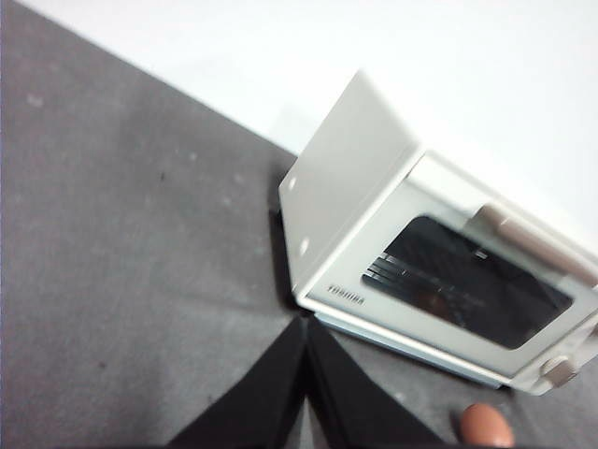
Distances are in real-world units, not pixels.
The segment joining the point at (61, 388) and the point at (36, 108) has a length of 12.2 in.
The distance separating the point at (175, 226) and the point at (293, 66) is roughly 15.0 in.
Out of the point at (175, 226) and the point at (510, 392), closest to the camera is the point at (175, 226).
Along the camera's viewing axis, the point at (36, 108) is 16.8 in out.
Of the point at (293, 66) and the point at (61, 388), the shallower in depth is the point at (61, 388).
Looking through the camera, the point at (479, 286) is about 15.9 in away.
The point at (85, 358) lies at roughly 10.2 in from the camera.
